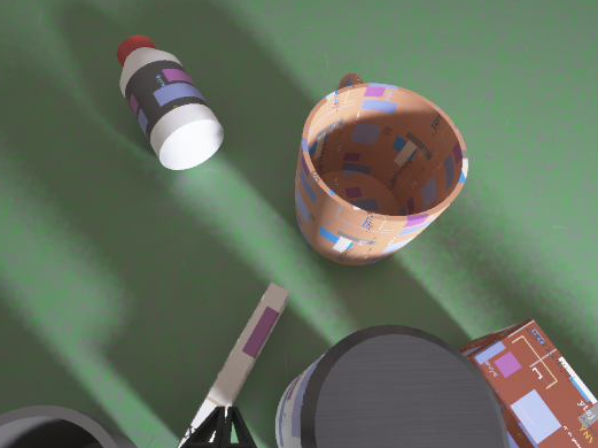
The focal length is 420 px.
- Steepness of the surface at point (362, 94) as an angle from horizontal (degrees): 90 degrees
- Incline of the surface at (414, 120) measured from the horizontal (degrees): 89 degrees
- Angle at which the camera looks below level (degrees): 64 degrees
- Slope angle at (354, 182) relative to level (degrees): 0 degrees
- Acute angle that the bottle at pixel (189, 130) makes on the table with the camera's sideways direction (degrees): 58 degrees
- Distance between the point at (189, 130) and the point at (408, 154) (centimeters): 14 centimeters
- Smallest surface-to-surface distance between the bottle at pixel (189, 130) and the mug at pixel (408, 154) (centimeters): 6 centimeters
